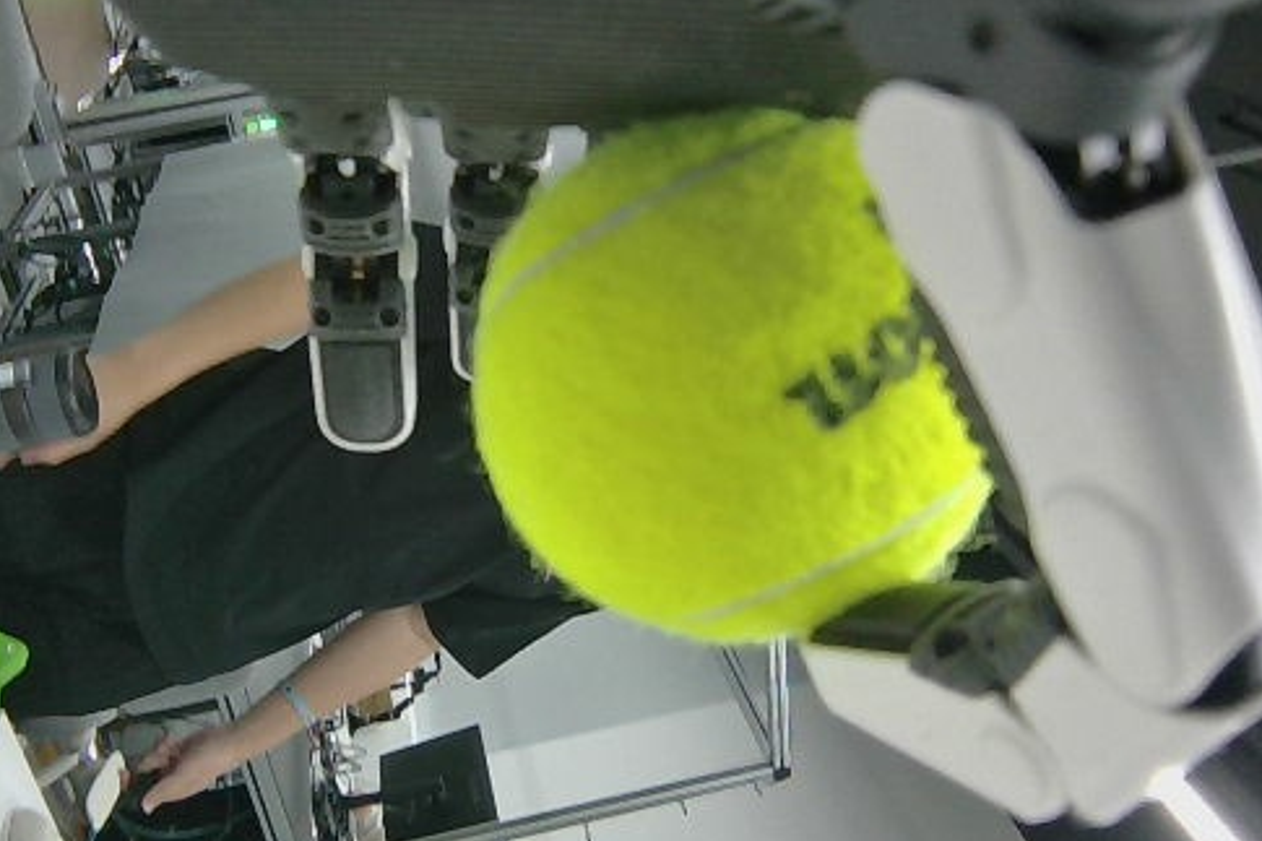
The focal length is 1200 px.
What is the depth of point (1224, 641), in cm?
8.9
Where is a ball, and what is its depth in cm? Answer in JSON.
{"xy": [722, 436], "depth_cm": 15.7}
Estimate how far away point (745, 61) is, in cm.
11.3
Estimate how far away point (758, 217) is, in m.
0.140
